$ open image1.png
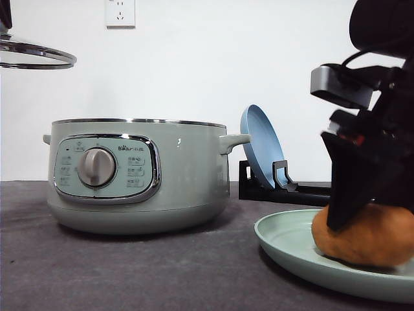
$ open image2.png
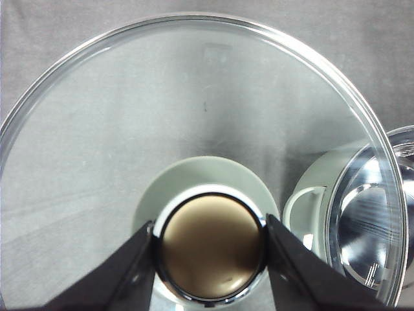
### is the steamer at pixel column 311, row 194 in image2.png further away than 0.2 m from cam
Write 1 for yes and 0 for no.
1

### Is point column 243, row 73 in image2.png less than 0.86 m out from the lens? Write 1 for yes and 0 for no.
1

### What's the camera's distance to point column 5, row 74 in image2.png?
About 0.443 m.

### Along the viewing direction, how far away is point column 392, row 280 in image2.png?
About 0.161 m.

